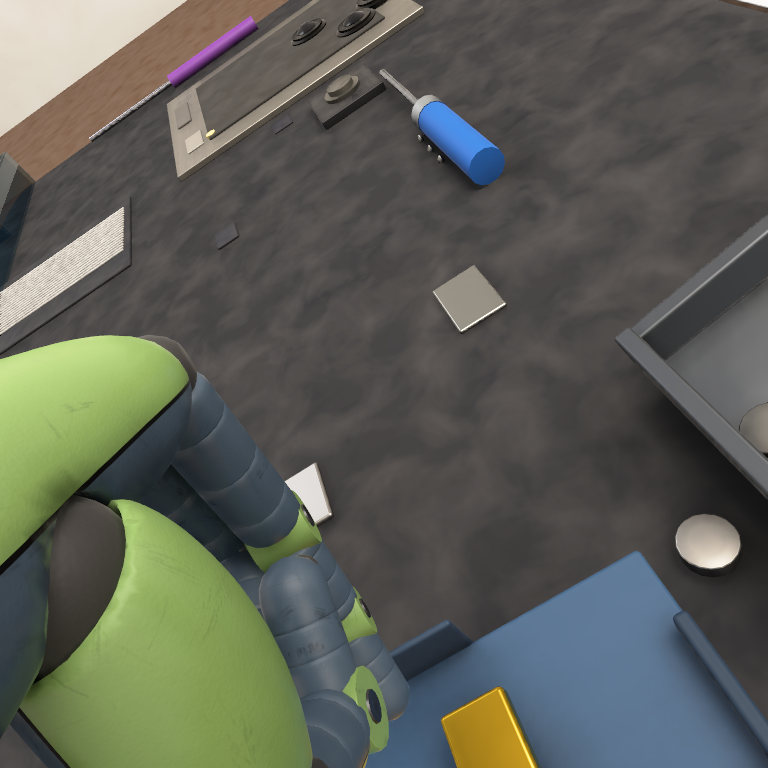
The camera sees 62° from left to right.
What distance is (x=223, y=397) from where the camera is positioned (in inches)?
22.08

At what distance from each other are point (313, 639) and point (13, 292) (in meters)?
1.008

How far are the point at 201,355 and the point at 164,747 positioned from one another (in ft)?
1.871

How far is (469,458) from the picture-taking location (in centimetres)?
40.0

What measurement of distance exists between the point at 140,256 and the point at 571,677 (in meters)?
0.766

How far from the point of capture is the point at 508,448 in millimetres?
391

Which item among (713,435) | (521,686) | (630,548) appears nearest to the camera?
(521,686)

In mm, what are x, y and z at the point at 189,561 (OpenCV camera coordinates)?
(-25, 23, 81)

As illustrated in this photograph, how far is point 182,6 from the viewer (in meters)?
1.801

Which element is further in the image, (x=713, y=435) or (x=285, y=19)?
(x=285, y=19)

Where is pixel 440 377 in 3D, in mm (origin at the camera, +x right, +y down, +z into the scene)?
(40, -5, 454)

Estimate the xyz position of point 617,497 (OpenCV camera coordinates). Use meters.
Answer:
(0.125, 0.061, 0.340)

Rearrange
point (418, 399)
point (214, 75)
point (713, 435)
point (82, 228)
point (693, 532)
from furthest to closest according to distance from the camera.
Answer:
point (214, 75) → point (82, 228) → point (418, 399) → point (693, 532) → point (713, 435)

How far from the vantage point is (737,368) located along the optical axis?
319 millimetres

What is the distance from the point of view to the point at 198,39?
1.468 meters

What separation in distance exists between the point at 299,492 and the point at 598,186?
327 millimetres

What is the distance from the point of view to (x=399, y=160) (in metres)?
0.670

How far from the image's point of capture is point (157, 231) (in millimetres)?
861

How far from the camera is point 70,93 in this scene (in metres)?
1.796

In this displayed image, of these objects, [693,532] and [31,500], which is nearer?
[31,500]

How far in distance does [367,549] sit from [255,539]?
0.822 feet

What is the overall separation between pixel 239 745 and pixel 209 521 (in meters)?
0.081
